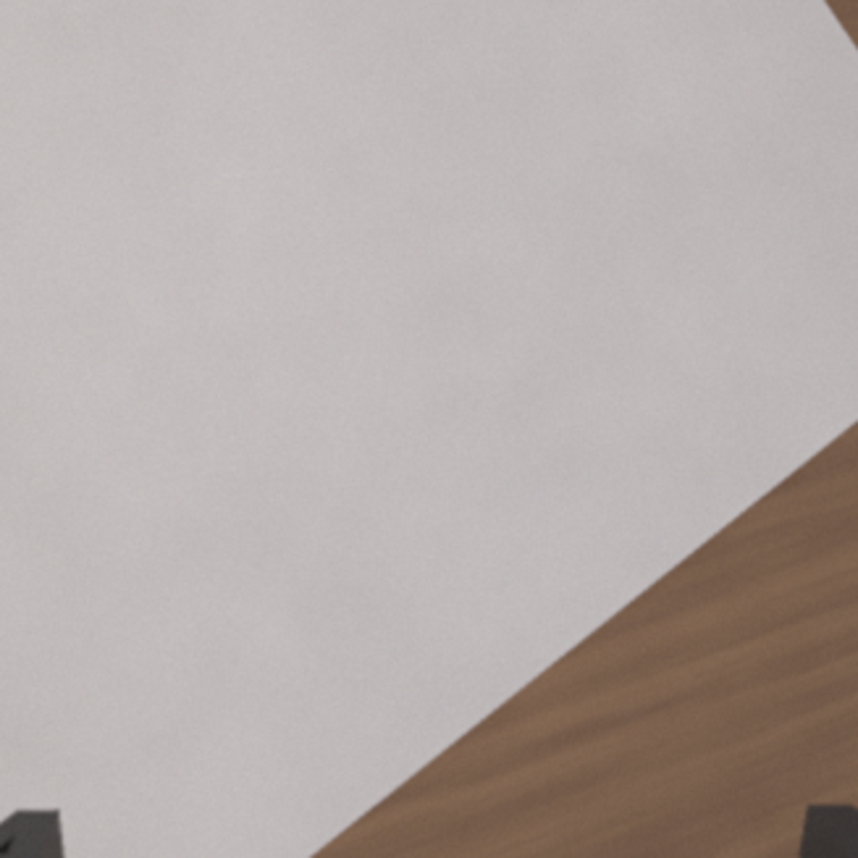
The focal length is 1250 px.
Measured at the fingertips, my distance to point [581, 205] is 5 inches.
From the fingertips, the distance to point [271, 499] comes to 3 inches.
